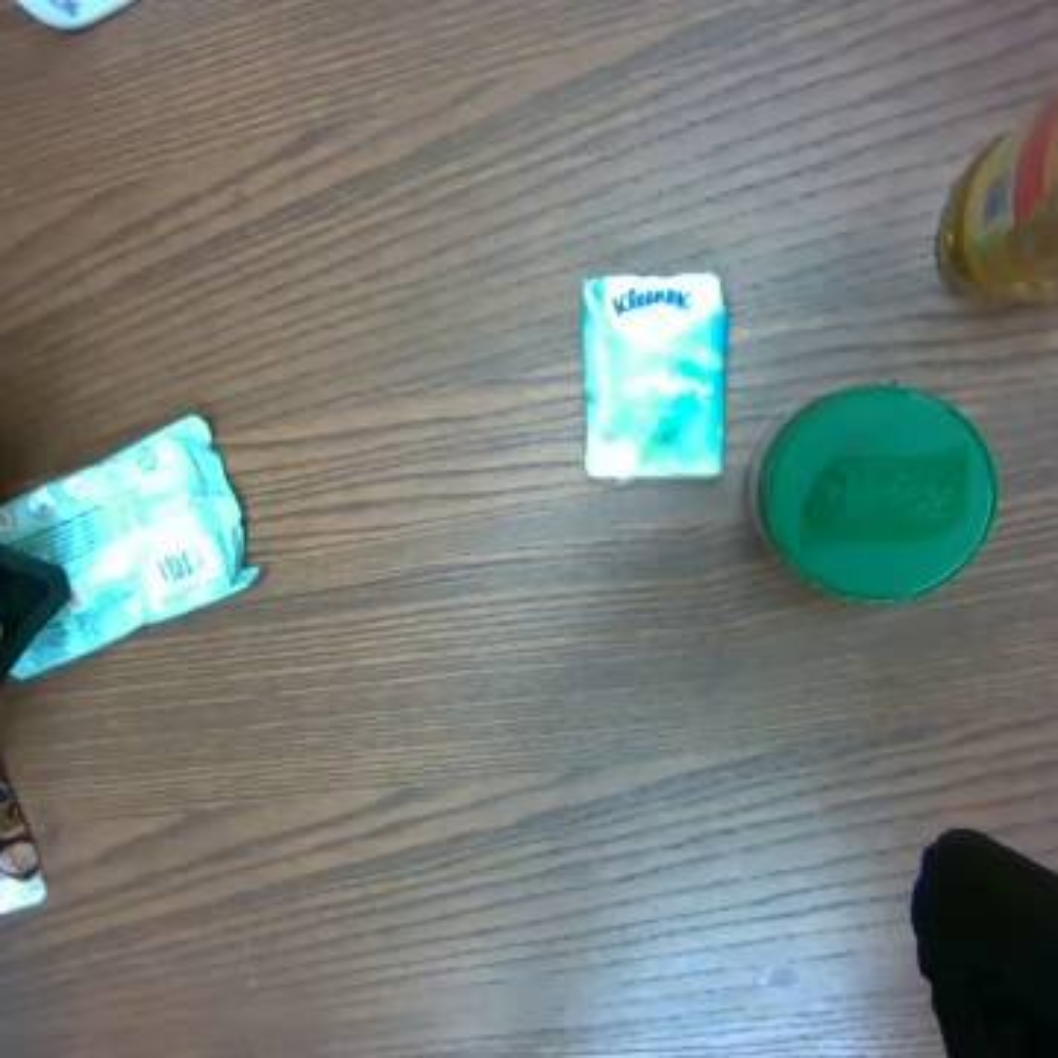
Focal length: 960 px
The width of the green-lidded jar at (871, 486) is 6 centimetres.
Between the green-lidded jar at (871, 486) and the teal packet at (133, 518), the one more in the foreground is the green-lidded jar.
